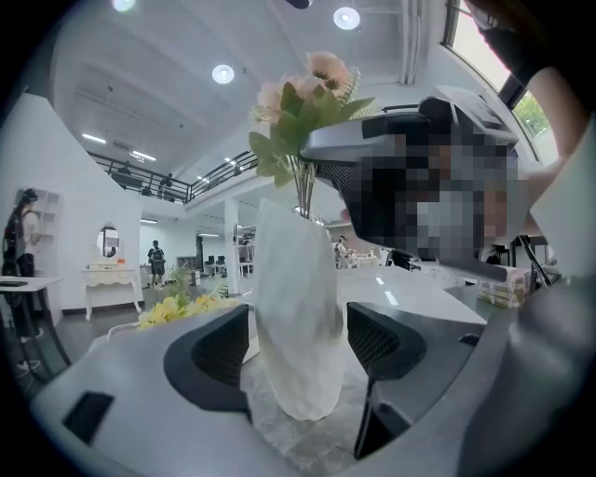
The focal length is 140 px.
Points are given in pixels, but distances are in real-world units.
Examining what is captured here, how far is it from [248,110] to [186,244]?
546.2cm

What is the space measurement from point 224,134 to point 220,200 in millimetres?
2868

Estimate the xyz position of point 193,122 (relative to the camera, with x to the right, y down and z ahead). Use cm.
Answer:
(-376.3, -413.0, 347.4)

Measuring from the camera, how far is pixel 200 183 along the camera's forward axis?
4320mm

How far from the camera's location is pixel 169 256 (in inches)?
164.31

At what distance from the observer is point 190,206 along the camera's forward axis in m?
3.811

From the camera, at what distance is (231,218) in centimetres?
307.5

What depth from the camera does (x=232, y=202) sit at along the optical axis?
3168mm

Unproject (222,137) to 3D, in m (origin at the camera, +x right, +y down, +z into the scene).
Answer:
(-2.737, -3.605, 4.065)

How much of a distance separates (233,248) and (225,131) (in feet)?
13.885

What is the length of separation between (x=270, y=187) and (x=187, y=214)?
3.268m

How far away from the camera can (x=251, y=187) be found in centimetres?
288.1

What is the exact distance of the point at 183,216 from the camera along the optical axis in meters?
3.964

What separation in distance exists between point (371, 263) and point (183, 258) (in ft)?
22.198

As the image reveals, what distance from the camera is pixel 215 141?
13.661 feet

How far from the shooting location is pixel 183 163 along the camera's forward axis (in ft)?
15.786

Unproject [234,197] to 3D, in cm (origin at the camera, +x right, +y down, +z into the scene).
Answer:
(-154.2, -97.5, 314.8)
